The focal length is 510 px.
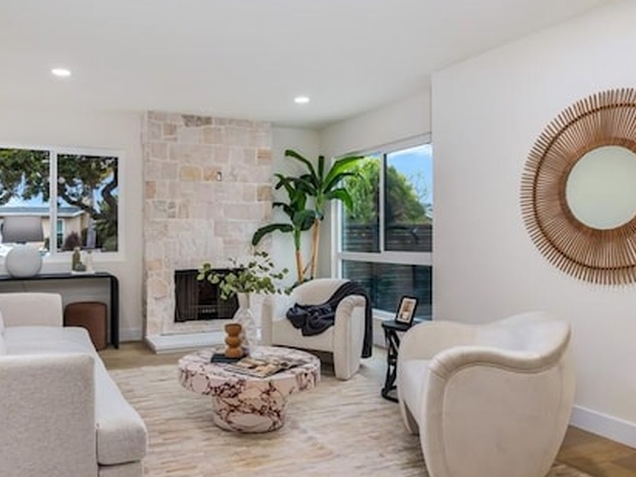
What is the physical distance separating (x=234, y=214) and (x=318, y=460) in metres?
3.63

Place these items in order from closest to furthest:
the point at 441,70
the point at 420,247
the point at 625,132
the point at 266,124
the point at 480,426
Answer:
the point at 480,426 < the point at 625,132 < the point at 441,70 < the point at 420,247 < the point at 266,124

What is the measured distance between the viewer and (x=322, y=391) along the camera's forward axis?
12.6 feet

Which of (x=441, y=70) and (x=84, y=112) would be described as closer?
(x=441, y=70)

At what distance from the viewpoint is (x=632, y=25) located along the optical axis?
10.0ft

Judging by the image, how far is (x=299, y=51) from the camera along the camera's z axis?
3.69 m

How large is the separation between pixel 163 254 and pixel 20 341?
239 cm

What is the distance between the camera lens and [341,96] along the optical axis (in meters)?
5.03

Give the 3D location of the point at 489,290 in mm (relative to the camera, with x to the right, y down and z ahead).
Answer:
(1221, 371, 3906)

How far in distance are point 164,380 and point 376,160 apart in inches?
128

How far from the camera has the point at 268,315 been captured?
4.50 m

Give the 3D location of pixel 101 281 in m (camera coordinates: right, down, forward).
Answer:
(-2.35, 0.46, 5.34)

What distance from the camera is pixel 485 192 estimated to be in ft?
12.9

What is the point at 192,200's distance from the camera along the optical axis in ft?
18.5

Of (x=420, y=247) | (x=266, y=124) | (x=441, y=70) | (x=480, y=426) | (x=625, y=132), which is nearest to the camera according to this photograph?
(x=480, y=426)

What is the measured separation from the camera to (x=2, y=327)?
3193mm

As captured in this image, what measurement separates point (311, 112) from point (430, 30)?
2.40 metres

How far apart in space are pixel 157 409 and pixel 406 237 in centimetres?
298

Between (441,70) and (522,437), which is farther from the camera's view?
(441,70)

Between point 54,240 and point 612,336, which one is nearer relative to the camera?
point 612,336

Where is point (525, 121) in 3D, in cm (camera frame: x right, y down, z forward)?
(138, -79, 365)

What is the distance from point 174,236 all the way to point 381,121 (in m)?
2.55

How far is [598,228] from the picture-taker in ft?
10.6
